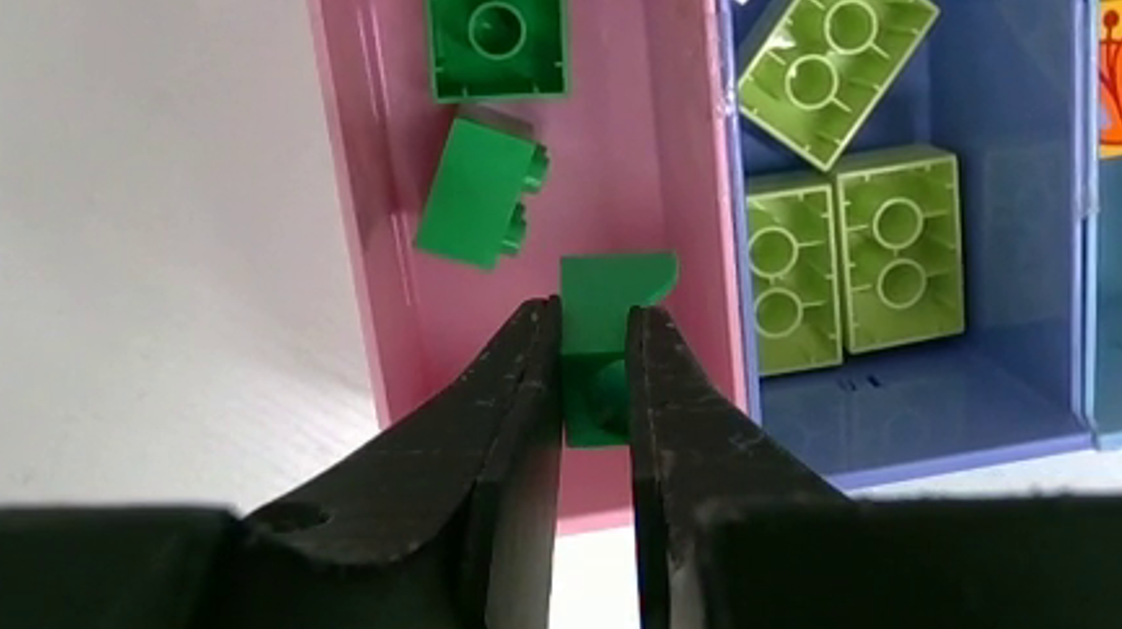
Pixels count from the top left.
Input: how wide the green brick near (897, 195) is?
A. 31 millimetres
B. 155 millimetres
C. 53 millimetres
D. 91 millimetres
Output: A
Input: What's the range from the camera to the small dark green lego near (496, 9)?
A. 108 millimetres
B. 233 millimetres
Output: B
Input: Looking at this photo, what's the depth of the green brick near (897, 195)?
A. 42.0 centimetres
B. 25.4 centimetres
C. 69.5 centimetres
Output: B
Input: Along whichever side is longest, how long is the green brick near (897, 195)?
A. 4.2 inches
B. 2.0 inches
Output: B
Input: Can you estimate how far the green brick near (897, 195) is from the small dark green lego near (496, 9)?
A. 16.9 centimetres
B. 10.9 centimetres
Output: B
